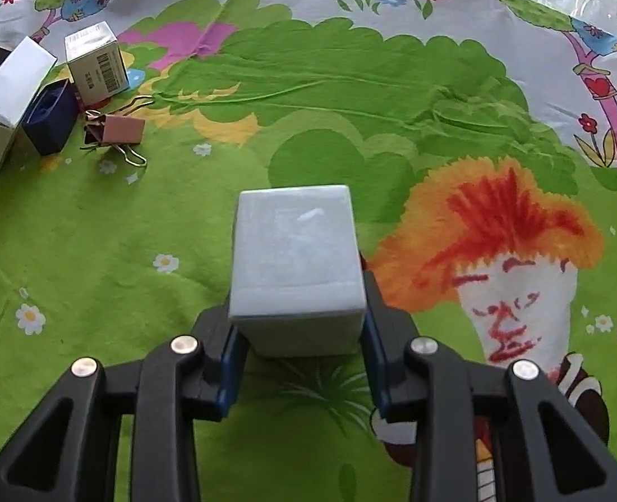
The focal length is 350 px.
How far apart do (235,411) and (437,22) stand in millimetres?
275

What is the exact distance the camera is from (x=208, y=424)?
0.11 meters

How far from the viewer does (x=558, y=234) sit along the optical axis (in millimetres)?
140

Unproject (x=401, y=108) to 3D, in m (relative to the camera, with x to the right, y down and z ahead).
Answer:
(0.053, -0.078, 0.177)

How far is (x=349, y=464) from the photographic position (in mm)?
101

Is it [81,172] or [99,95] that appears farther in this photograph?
[99,95]

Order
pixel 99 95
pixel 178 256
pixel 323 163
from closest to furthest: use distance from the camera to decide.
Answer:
pixel 178 256 < pixel 323 163 < pixel 99 95

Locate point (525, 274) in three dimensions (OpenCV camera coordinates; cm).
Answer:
(9.6, 1.4, 13.2)

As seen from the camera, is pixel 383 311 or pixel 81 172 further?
pixel 81 172

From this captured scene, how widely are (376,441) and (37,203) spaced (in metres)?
0.21

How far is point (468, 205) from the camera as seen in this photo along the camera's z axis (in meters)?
0.15

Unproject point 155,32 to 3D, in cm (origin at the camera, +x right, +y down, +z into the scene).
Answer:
(-14.6, -19.8, 25.1)

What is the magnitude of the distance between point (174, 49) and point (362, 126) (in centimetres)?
17.9

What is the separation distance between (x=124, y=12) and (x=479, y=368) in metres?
0.43

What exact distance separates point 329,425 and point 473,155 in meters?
0.14

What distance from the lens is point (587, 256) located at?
13.4cm

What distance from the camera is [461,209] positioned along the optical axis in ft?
0.48

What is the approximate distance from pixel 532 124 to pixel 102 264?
25.0 centimetres

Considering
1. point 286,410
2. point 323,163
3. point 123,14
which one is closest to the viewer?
point 286,410

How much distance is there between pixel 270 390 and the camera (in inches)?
4.50

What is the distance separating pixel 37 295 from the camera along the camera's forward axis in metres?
0.13

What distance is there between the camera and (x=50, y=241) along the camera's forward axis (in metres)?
0.14

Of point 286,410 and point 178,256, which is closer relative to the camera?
point 286,410
